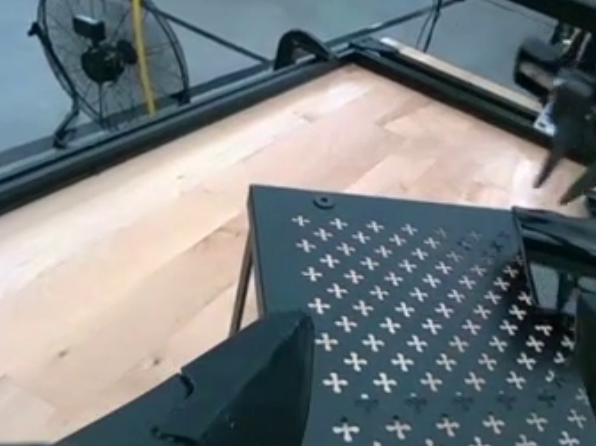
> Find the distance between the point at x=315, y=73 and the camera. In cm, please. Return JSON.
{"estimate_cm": 75.8}
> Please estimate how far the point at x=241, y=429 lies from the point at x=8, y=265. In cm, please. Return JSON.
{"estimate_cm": 37.6}
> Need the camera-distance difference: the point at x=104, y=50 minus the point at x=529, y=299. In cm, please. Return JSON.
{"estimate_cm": 161.9}
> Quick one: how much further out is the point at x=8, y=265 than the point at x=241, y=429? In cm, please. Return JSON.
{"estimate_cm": 33.1}
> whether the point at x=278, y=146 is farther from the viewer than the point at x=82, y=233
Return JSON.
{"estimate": true}
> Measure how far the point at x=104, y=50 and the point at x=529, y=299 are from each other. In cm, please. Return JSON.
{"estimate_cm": 183.9}
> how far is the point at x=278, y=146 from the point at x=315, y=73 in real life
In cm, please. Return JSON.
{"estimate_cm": 20.2}
